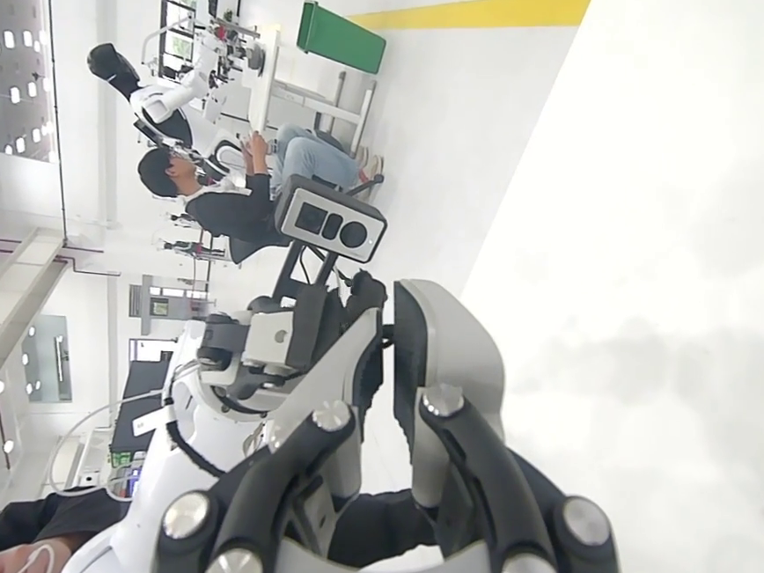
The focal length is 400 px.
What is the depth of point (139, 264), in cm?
609.6
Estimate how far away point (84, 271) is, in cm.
578.7
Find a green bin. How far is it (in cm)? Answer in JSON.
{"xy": [326, 34], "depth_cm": 214.5}
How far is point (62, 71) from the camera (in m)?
5.25
